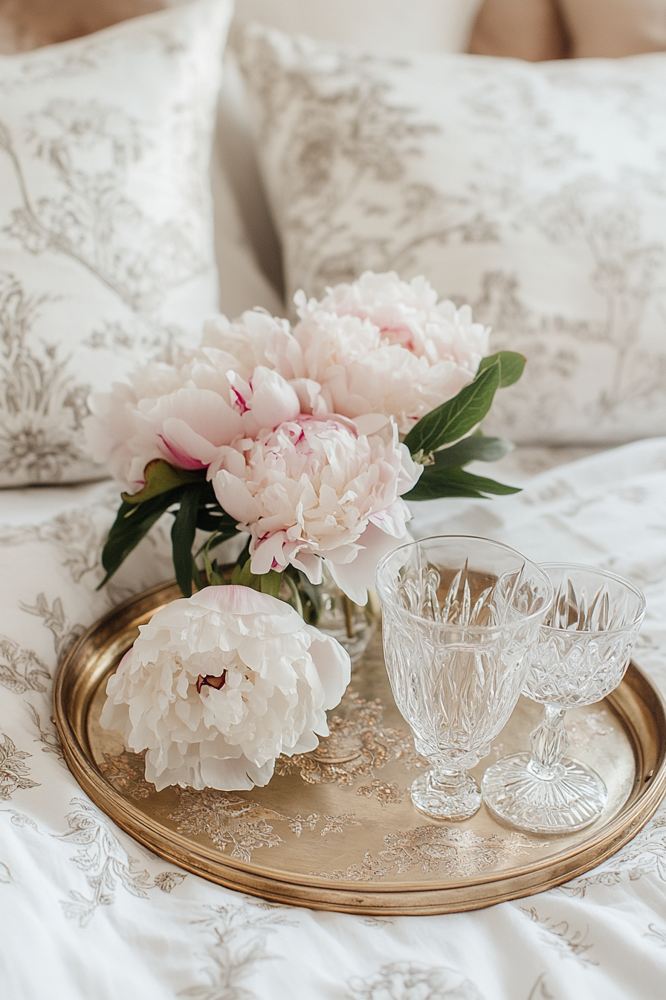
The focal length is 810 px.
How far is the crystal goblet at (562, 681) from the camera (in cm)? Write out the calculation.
Endpoints: (603, 569), (531, 831)
Physical size ≈ 16.5 cm
Apparent size = sqrt((603 - 531)^2 + (831 - 569)^2) = 272 px
Depth = focal length * physical size / apparent size = 810 * 16.5 / 272 = 49.1 cm
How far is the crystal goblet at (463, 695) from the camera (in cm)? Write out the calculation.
Endpoints: (506, 545), (418, 808)
Physical size ≈ 16.2 cm
Apparent size = sqrt((506 - 418)^2 + (808 - 545)^2) = 277 px
Depth = focal length * physical size / apparent size = 810 * 16.2 / 277 = 47.4 cm
